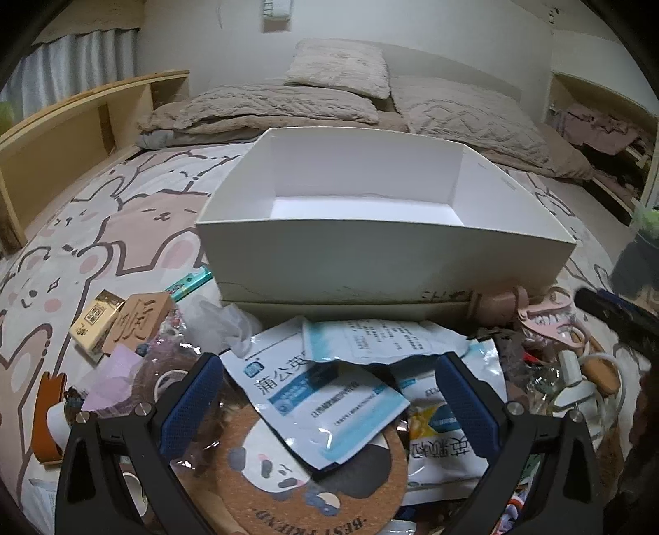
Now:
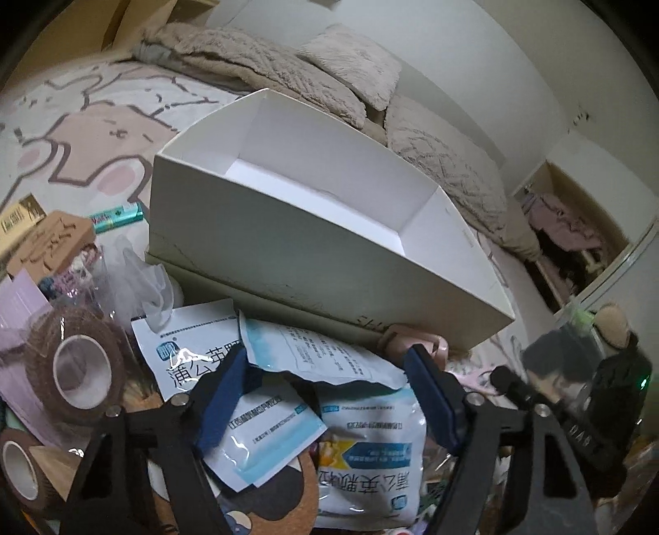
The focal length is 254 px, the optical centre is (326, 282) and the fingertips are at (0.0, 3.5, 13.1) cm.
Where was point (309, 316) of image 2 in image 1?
[377, 307]
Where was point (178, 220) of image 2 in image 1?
[234, 265]
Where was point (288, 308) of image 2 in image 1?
[356, 306]
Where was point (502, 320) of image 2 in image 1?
[566, 250]
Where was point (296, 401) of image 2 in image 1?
[375, 383]
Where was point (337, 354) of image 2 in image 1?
[397, 335]
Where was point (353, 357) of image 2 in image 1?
[414, 334]
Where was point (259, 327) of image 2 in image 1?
[322, 329]
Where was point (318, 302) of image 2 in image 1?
[379, 293]
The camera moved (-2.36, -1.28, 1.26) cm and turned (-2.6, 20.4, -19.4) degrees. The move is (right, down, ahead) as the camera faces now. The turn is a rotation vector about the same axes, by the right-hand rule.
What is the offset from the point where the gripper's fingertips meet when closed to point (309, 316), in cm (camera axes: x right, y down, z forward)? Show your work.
Match in image 1: (377, 307)
Lens distortion: small
With the camera's turn undone = (377, 307) rotated by (2.6, -20.4, 19.4) degrees = (278, 296)
Shift in x = 278 - 309 = -31 px
Pixels from centre = 278 - 326 = -48 px
Depth = (focal length × move right - pixels from centre × move ahead) / shift = (254 × (-2.36) - (-48) × 1.26) / (-31) = (-599.44 - (-60.48)) / (-31) = -538.96 / (-31) = 17.4 cm
Right of the camera = (x - centre x) × depth / focal length = (309 - 326) × 17.4 / 254 = -1.2 cm
Down from the camera = (y - centre y) × depth / focal length = (316 - 282) × 17.4 / 254 = 2.3 cm
From the fingertips = (right, down, depth) - fingertips = (-1.2, 2.3, 17.4) - (0.0, 3.5, 13.1) = (-1.2, -1.2, 4.3) cm
Between the fingers? no
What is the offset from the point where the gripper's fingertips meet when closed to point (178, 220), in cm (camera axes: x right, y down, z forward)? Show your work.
Match in image 1: (234, 265)
Lens distortion: too large to triangulate
Depth by eye ≈ 11.1 cm
Right of the camera ≈ -7.6 cm
Down from the camera ≈ -3.2 cm
From the fingertips = (right, down, depth) - fingertips = (-7.6, -3.2, 11.1) - (0.0, 3.5, 13.1) = (-7.6, -6.7, -2.0) cm
Between the fingers? no
